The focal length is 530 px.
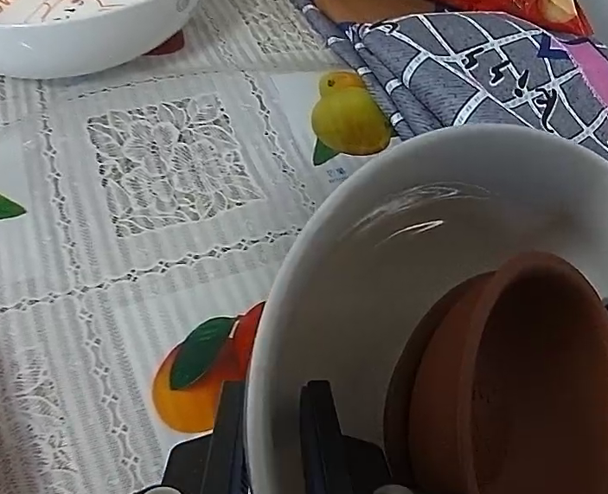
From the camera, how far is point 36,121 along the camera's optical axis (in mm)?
263

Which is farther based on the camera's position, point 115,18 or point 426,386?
point 115,18

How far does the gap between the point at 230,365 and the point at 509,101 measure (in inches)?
9.47

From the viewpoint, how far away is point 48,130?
0.260m

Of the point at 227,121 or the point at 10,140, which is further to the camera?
the point at 227,121

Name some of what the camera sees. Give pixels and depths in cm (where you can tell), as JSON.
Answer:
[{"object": "fruit-print tablecloth", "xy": [128, 177], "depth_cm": 26.3}, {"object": "brown clay dish", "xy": [523, 411], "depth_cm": 12.1}, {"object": "large white bowl", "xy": [76, 8]}]

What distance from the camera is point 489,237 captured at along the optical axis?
0.436ft

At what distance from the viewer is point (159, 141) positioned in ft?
0.907

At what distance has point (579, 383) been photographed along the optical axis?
0.117 meters

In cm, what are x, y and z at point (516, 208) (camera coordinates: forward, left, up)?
(13.0, -5.5, 1.0)

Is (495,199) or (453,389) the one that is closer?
(453,389)

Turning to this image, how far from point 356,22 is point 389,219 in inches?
11.29

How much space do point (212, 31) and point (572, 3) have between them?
1.002 feet

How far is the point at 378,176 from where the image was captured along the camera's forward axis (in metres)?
0.101

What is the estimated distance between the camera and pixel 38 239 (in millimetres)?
234

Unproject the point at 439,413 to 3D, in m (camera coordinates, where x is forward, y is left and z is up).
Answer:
(0.087, -0.024, -0.029)

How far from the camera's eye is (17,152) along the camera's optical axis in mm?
250

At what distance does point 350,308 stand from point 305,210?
16.5cm
